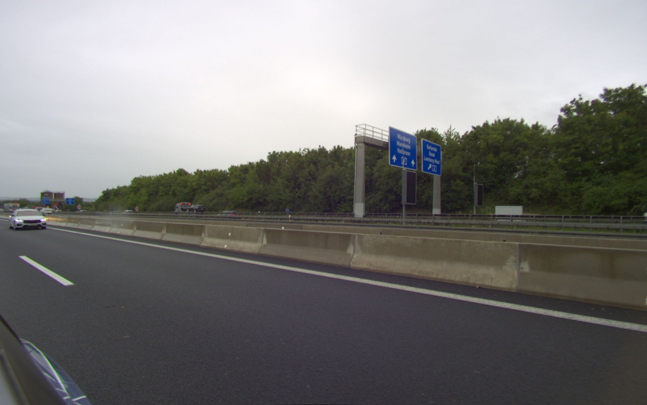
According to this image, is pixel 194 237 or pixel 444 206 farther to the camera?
pixel 444 206

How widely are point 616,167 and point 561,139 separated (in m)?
5.65

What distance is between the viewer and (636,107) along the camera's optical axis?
34530 mm

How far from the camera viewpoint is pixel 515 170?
40814 millimetres

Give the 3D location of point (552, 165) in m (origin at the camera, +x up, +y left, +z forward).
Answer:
(3.88, -26.32, 37.77)

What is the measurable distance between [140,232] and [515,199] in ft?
126

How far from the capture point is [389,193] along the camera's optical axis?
48.8 meters

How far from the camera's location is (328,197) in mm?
55780

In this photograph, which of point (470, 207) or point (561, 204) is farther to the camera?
point (470, 207)

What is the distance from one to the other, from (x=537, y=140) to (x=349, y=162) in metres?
28.1

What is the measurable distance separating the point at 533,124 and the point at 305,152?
38.4m

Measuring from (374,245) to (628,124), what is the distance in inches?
1587

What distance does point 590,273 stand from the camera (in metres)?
5.17

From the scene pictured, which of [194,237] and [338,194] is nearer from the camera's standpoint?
[194,237]

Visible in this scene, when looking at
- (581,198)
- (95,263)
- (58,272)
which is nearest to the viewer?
(58,272)

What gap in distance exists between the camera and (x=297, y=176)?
6669 cm

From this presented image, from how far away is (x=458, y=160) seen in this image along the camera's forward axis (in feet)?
141

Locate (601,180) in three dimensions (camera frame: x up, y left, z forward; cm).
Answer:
(200, -2836, 3366)

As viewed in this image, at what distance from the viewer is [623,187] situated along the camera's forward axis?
104 ft

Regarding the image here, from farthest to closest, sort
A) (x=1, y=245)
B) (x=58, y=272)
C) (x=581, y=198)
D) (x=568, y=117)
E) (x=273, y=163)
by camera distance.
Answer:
(x=273, y=163), (x=568, y=117), (x=581, y=198), (x=1, y=245), (x=58, y=272)

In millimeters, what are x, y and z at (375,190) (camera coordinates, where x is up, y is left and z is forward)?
(1639, -9153, 53889)

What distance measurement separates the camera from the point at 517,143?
4055 cm

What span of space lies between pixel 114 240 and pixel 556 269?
56.8ft
